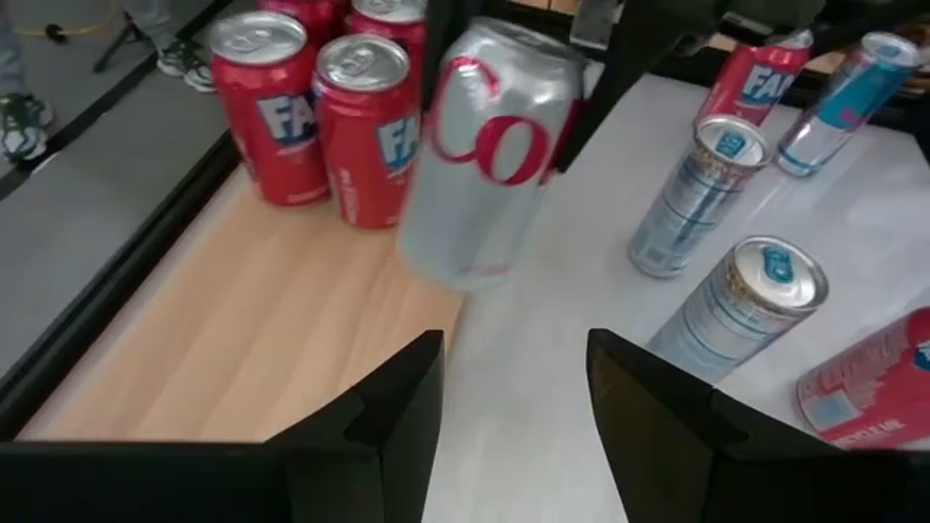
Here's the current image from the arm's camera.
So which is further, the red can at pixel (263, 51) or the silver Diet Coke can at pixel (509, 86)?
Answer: The red can is deeper.
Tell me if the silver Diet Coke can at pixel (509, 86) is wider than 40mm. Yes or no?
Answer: yes
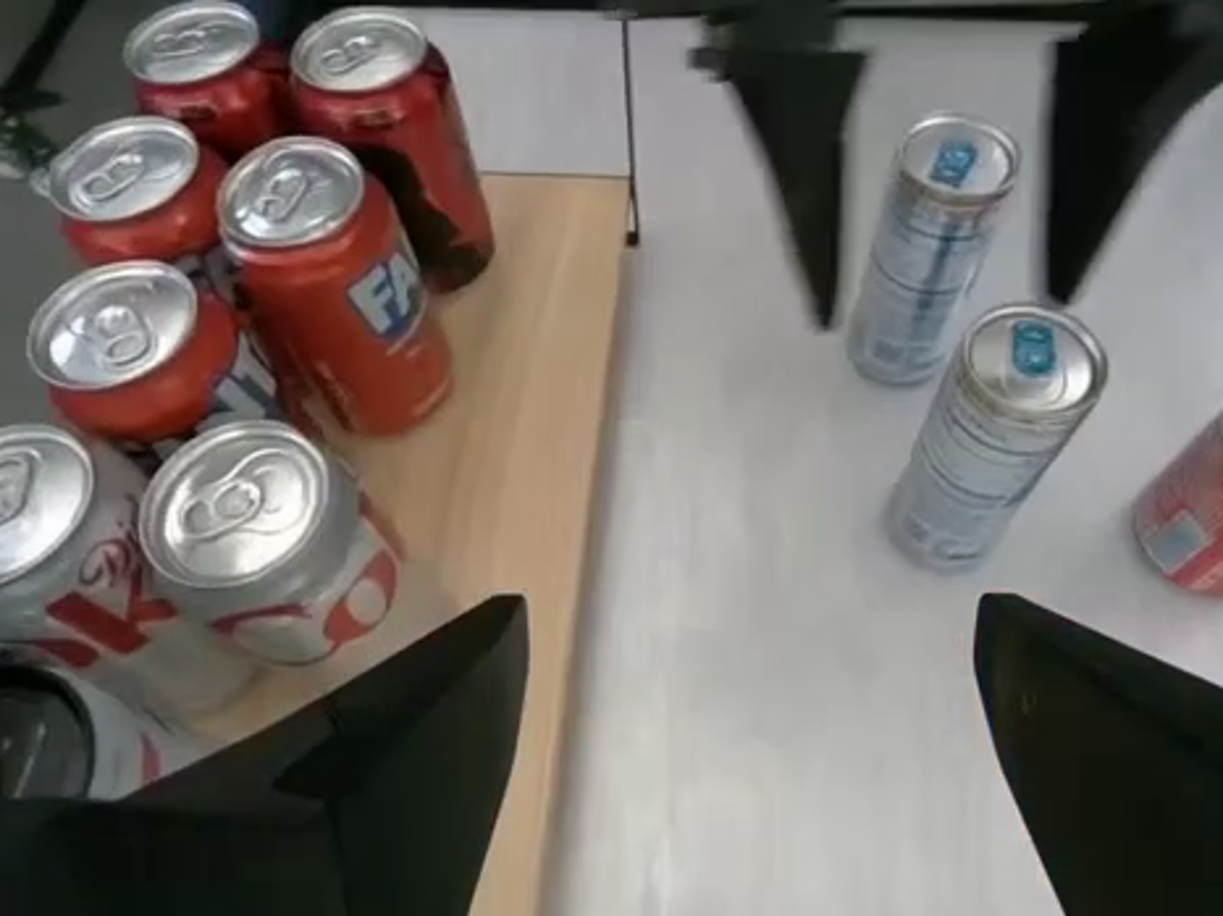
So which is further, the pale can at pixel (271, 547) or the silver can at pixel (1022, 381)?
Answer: The silver can is deeper.
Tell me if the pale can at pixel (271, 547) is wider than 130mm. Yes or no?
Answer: no
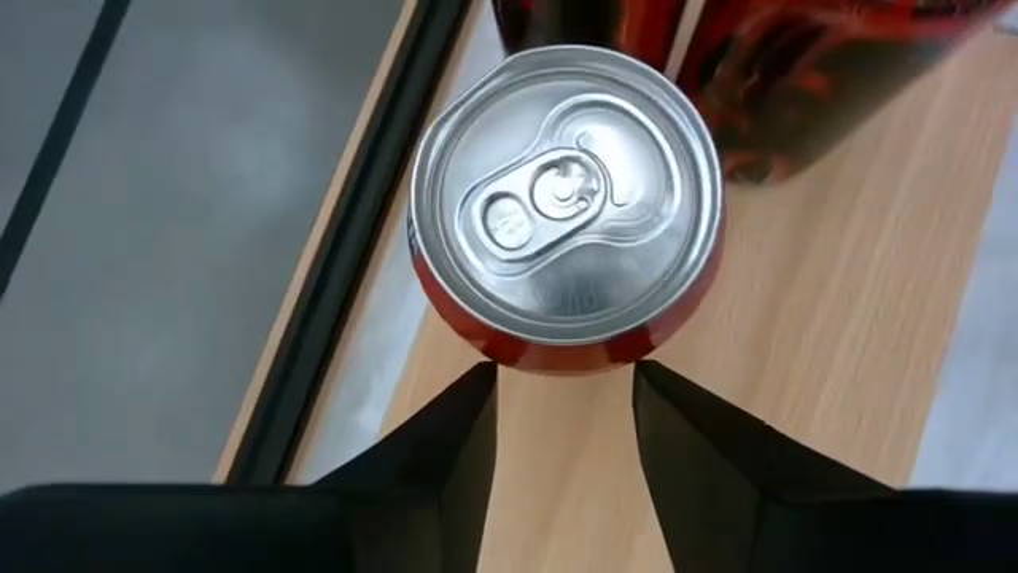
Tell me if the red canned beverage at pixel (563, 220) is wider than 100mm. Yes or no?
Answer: no
